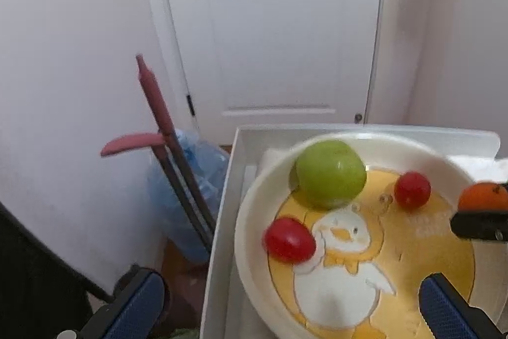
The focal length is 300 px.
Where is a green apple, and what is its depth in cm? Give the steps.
Pixel: (332, 173)
Edge pixels: (313, 144), (347, 202)
Apparent size = sqrt((347 - 313)^2 + (202 - 144)^2) = 67 px
Actual size: about 4.9 cm
Depth = focal length * actual size / apparent size = 300 * 4.9 / 67 = 21.9 cm
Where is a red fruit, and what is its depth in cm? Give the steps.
Pixel: (288, 242)
Edge pixels: (271, 224), (307, 260)
Apparent size = sqrt((307 - 271)^2 + (260 - 224)^2) = 51 px
Actual size: about 3.4 cm
Depth = focal length * actual size / apparent size = 300 * 3.4 / 51 = 20.0 cm
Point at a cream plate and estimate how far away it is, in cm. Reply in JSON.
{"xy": [345, 309], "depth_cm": 18.6}
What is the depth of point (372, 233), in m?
0.23
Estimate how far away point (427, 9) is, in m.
0.89
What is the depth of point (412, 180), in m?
0.23
